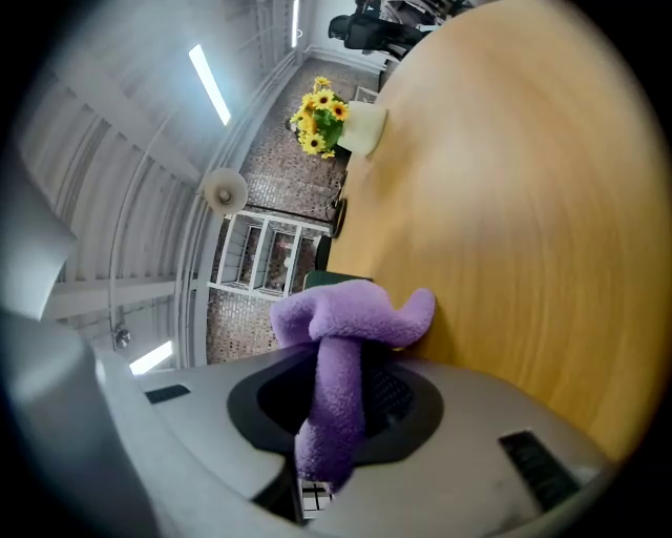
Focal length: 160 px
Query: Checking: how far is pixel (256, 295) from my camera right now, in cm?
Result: ~175.6 centimetres.
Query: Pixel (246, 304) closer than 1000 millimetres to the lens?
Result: No.
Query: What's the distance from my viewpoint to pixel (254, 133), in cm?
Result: ~229.4 centimetres.
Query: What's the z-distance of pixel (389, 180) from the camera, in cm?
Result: ~20.2 centimetres.
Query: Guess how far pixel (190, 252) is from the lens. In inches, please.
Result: ~73.1 inches.
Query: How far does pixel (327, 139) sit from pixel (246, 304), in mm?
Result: ~2692 millimetres.
